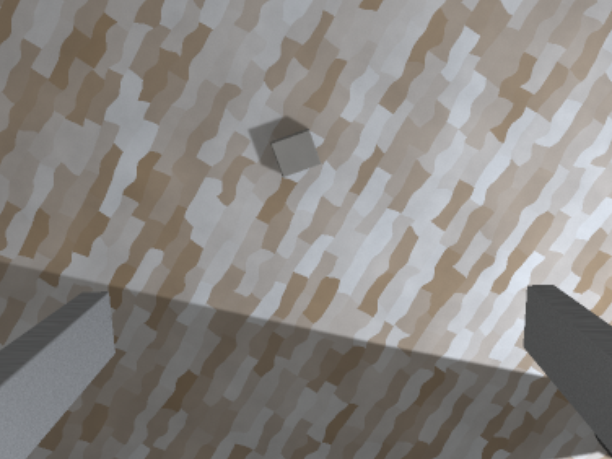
In camera coordinates, the spot at (x=316, y=244) has a depth of 432 mm.
The camera is separated from the block at (x=295, y=152) by 396 mm.
Of the spot at (x=474, y=166) and the spot at (x=425, y=430), the one farther from the camera is the spot at (x=425, y=430).
The spot at (x=100, y=124) appears at a camera distance of 405 mm.
Relative to the camera, the spot at (x=67, y=187) sits at a depth of 417 mm.
